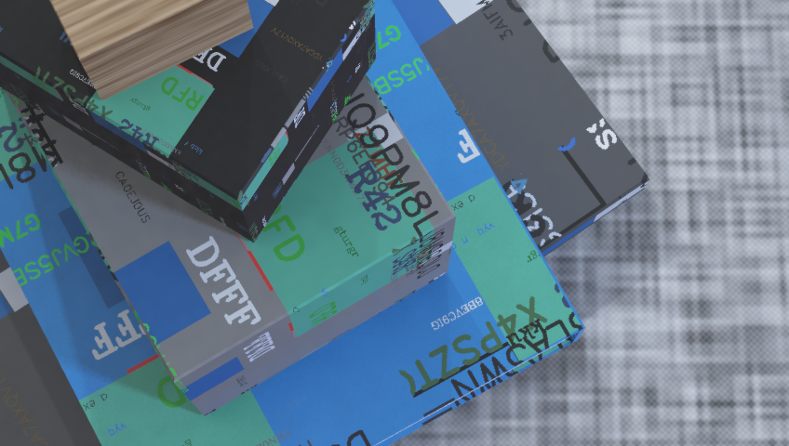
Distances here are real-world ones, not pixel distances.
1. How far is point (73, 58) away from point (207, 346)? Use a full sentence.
The real-world distance between point (73, 58) and point (207, 346) is approximately 9.0cm.
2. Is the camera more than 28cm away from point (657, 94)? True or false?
true
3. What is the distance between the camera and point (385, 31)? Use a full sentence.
The estimated depth of point (385, 31) from the camera is 57.0cm.
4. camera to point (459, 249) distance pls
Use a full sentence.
Point (459, 249) lies at roughly 55.1cm from the camera.
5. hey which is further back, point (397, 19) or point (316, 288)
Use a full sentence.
Given point (397, 19) and point (316, 288), the farther one from the lens is point (397, 19).
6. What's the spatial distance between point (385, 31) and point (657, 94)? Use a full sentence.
The real-world distance between point (385, 31) and point (657, 94) is approximately 10.7cm.
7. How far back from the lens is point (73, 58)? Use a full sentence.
By my estimate, point (73, 58) is 43.2cm from the camera.
